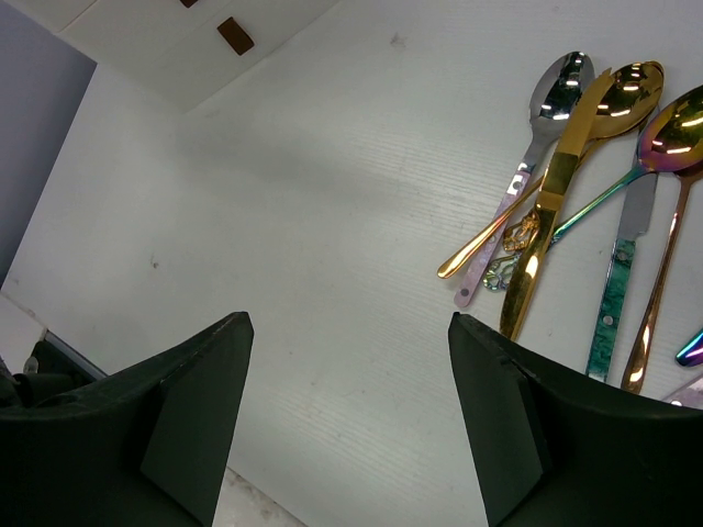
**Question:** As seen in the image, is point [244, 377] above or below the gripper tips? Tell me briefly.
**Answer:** In the image, point [244, 377] is below the gripper tips.

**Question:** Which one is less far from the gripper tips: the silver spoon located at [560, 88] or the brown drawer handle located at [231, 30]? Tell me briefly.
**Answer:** Looks like the silver spoon.

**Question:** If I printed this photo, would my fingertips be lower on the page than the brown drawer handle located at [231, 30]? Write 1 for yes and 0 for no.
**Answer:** 1.

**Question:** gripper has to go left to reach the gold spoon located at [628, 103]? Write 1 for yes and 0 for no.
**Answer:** 0

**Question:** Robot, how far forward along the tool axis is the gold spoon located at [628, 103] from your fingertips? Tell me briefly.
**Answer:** Around 19.9cm forward.

